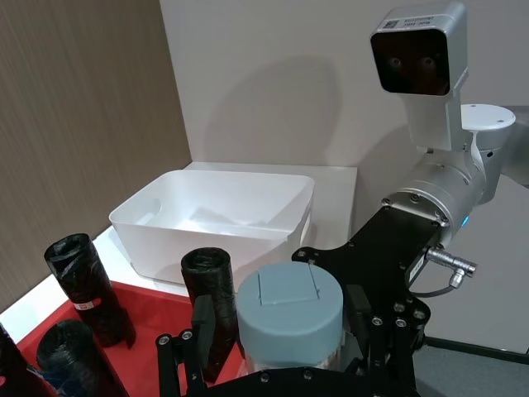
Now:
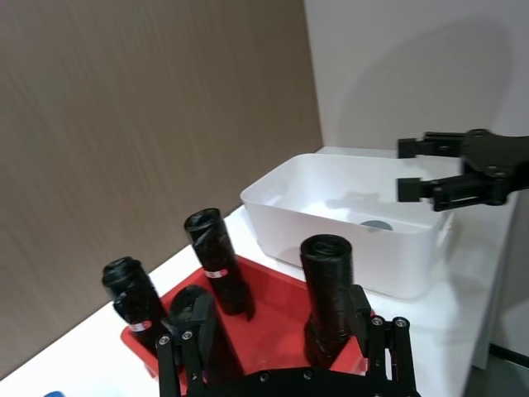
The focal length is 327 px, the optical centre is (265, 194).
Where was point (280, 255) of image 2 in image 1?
[157, 275]
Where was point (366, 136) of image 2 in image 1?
[233, 152]
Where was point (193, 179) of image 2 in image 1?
[48, 202]
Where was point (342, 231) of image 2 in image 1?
[219, 243]
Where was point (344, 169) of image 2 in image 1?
[215, 184]
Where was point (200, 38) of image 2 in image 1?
[49, 46]
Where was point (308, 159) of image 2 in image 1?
[178, 175]
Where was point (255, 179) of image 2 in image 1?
[124, 199]
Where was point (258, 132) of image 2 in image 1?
[124, 149]
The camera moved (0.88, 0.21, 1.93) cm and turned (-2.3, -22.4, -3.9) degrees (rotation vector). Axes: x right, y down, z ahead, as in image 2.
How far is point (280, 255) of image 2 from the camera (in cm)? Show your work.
Match in image 1: (157, 275)
Lens distortion: small
With the camera's turn undone = (157, 275) rotated by (2.3, 22.4, 3.9) degrees = (284, 255)
Parallax in x = 284 - 280 = 4 px, too small to triangulate
Depth by eye ≈ 54.5 cm
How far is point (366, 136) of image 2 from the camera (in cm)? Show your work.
Match in image 1: (233, 152)
Lens distortion: small
With the camera's turn undone = (233, 152) rotated by (2.3, 22.4, 3.9) degrees = (368, 139)
Parallax in y = 139 - 136 = 3 px, too small to triangulate
Depth by eye ≈ 88.5 cm
